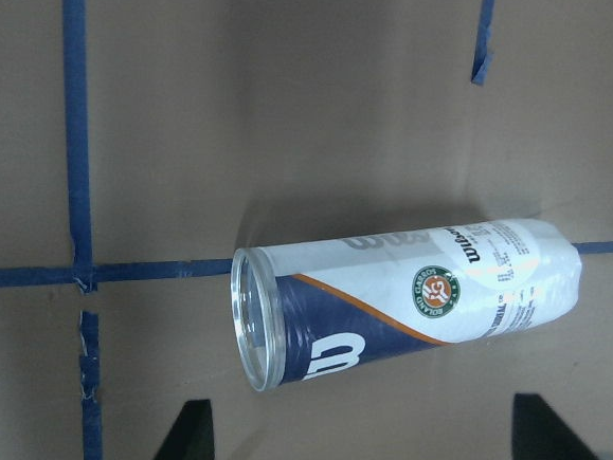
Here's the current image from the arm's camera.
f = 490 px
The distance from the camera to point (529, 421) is 13.0 cm.
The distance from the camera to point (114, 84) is 25.1 cm.
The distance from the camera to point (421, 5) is 30.1 cm.
